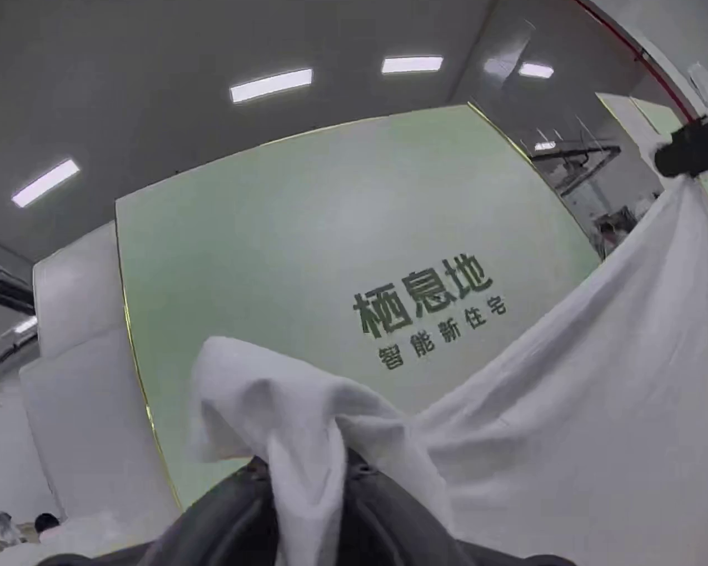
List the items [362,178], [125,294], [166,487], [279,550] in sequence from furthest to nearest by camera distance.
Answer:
[362,178], [125,294], [166,487], [279,550]

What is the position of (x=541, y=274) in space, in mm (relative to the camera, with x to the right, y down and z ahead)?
(457, -32, 698)

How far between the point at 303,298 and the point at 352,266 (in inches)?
4.82

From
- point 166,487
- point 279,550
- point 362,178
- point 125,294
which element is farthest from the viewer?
point 362,178

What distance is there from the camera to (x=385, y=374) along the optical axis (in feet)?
1.838

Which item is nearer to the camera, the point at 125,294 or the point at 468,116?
the point at 125,294

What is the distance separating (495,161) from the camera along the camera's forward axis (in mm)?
860

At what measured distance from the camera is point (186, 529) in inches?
2.02

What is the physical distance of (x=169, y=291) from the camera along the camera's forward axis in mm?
554

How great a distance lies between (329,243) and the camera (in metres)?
0.668

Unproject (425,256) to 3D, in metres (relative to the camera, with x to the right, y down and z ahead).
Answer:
(0.154, -0.058, 0.669)

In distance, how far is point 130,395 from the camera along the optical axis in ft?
1.354

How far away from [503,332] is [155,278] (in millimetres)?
727

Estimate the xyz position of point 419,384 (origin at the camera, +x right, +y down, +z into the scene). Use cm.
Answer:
(12.4, 18.2, 55.7)

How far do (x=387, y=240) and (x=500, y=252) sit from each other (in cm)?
27.5

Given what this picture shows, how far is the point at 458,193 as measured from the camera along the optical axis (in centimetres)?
77.2

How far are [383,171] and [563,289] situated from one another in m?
0.538

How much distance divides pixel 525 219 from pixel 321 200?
0.537 meters

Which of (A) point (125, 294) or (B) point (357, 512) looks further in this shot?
(A) point (125, 294)

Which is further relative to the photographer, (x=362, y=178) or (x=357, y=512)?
(x=362, y=178)

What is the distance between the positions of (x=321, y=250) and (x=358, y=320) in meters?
0.168

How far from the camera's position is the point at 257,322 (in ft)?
1.876

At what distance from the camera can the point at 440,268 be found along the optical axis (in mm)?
660
